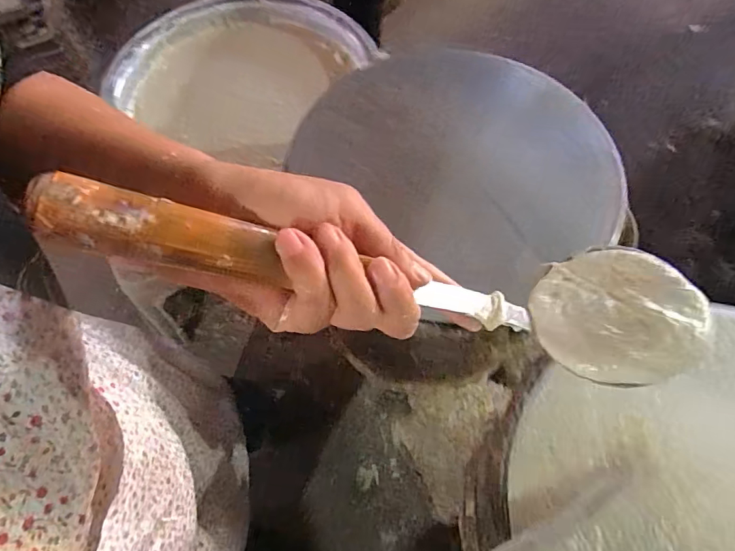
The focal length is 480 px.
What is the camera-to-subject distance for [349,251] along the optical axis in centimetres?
22.2

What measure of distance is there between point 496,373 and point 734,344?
17.27 inches

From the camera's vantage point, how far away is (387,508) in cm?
122.9

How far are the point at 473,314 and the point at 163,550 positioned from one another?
0.348 m

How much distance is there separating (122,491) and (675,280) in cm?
41.8

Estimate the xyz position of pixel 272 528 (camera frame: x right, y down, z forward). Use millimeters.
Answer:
(-252, 669, 1275)

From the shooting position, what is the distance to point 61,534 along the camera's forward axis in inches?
9.00

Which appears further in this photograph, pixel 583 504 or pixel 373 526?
pixel 373 526

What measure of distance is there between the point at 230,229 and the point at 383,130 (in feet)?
1.404

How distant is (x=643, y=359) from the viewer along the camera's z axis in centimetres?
27.7

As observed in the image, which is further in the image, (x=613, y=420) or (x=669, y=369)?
(x=613, y=420)

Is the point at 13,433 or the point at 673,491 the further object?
the point at 673,491

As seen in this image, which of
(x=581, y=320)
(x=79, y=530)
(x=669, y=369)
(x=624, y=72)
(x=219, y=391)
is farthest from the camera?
(x=624, y=72)

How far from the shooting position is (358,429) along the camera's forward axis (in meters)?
1.321

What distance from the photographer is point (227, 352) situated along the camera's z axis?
4.628 feet

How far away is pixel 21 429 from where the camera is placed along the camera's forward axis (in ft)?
0.706

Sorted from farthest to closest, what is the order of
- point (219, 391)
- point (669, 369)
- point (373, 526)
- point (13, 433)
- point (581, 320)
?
point (373, 526), point (219, 391), point (581, 320), point (669, 369), point (13, 433)

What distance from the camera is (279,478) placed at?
132.2cm

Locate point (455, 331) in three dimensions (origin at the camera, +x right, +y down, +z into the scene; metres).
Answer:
(0.092, 0.059, 0.507)

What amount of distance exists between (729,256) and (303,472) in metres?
1.439

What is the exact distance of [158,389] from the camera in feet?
1.726

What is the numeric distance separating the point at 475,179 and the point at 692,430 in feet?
1.090

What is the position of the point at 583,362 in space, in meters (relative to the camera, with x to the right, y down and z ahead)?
(0.131, 0.053, 0.293)
